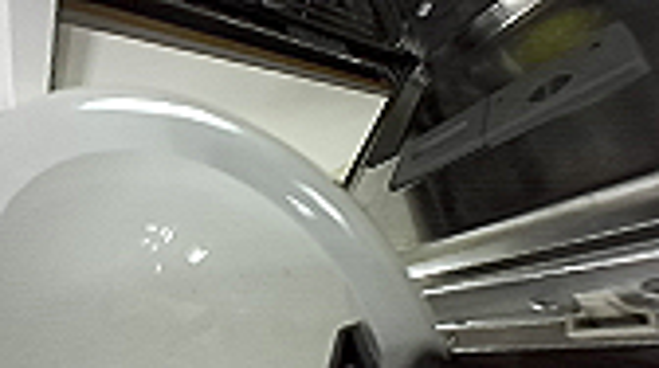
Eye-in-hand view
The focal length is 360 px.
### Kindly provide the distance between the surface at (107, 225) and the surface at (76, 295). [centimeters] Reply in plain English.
Roughly 3.0 cm in a straight line.

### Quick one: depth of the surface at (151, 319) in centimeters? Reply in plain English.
About 15.2 cm from the camera.

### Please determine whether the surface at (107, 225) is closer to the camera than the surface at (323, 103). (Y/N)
Y

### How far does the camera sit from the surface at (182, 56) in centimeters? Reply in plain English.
Roughly 49.3 cm from the viewpoint.

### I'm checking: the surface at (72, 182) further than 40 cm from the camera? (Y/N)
N

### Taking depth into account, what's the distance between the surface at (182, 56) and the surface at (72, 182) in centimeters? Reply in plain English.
40.5 cm

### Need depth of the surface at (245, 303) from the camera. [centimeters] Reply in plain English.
Estimated at 15.7 cm.

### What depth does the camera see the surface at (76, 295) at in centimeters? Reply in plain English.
I'd say 14.3 cm.

